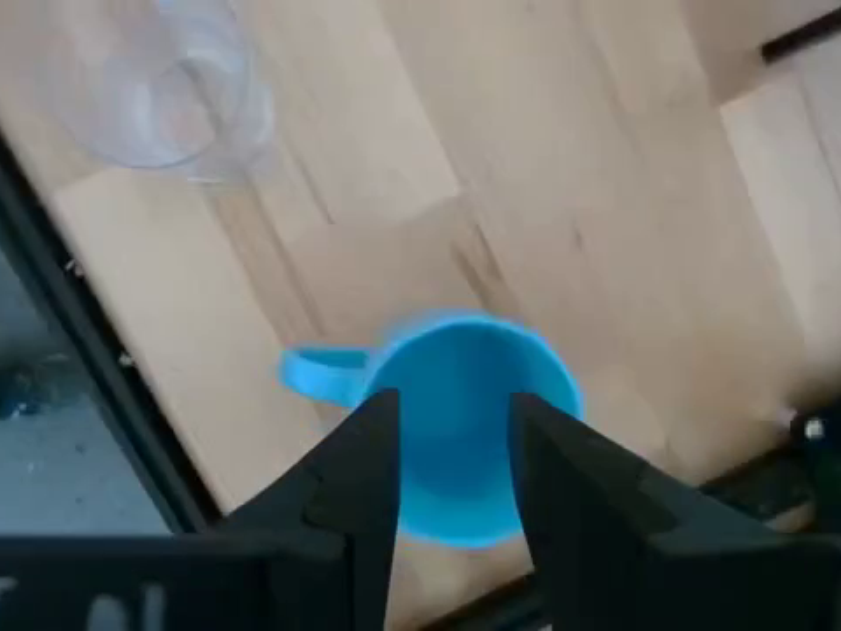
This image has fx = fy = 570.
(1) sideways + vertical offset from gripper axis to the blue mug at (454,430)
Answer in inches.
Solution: Right 0.2 in, down 2.4 in
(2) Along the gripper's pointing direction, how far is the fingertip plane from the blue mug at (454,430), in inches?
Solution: 3.6 in
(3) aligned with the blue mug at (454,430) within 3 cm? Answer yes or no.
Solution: No
